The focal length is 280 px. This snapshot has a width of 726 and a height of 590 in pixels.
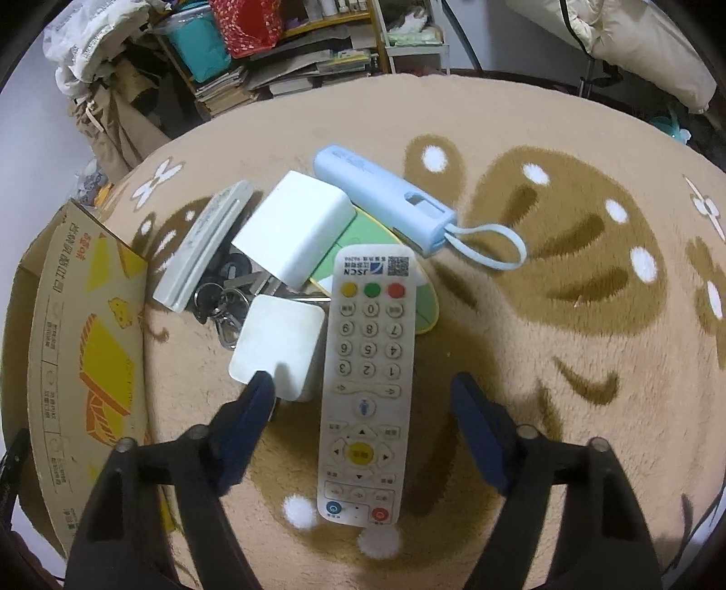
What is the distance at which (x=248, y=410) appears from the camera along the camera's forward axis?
83 mm

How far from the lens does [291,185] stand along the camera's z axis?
163 millimetres

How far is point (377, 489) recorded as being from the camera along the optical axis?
0.112 m

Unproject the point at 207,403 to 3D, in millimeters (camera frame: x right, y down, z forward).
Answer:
(-100, 66, 154)

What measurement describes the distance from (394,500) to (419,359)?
0.245 ft

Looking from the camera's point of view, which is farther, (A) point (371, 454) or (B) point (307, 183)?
(B) point (307, 183)

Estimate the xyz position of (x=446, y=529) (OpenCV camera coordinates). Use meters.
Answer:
(0.045, 0.119, 0.105)

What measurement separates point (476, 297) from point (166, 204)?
31.0cm

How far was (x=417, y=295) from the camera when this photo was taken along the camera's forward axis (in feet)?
0.501

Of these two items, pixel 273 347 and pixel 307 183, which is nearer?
pixel 273 347

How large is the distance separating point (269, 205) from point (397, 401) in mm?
135

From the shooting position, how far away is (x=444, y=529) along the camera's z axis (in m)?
0.105

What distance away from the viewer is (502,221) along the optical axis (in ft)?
0.513

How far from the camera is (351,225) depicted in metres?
0.174

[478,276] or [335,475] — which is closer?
[335,475]

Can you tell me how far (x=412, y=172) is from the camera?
0.607 feet

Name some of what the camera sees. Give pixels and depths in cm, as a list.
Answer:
- light-blue power bank (381, 195): 15.5 cm
- small white charger (281, 347): 13.7 cm
- white remote control (368, 381): 12.7 cm
- large white block (294, 232): 15.1 cm
- grey flat bar (203, 245): 16.7 cm

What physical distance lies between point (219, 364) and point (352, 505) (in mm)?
117
